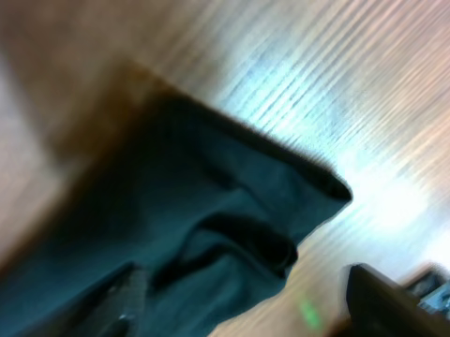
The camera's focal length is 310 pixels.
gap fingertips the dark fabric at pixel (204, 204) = 52 millimetres
